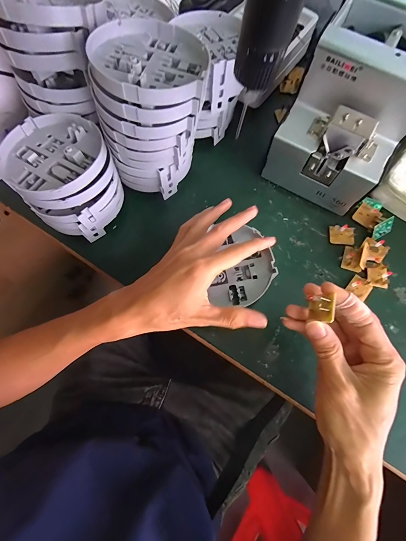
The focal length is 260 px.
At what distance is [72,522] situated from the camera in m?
0.213

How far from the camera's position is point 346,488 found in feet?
0.715

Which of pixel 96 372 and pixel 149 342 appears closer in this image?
pixel 96 372

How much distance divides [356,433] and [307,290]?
0.117 m

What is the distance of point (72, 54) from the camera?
0.250 m

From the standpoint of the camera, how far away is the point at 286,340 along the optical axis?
12.03 inches

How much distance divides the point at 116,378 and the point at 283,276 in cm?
34.7

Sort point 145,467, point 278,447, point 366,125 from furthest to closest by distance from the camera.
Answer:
point 278,447
point 145,467
point 366,125

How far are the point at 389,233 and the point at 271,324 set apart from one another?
0.199m

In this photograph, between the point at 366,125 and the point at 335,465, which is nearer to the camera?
the point at 335,465

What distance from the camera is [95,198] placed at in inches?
11.01

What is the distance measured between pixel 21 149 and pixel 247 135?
295 millimetres

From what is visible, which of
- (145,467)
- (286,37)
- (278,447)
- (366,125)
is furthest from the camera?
(278,447)

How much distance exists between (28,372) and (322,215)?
1.291 feet

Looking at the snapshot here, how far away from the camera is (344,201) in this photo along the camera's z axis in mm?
322

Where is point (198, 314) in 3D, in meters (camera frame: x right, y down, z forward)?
(-0.004, 0.042, 0.249)

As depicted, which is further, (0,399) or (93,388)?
(93,388)

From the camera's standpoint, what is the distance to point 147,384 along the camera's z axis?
18.55 inches

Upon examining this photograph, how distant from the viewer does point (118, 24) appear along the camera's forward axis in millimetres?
243

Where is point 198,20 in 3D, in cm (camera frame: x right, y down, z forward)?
(-0.6, -30.0, 31.5)

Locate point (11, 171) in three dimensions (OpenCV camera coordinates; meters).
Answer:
(-0.194, -0.101, 0.266)

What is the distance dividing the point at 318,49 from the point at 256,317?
0.260 metres

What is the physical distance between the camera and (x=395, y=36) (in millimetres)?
262
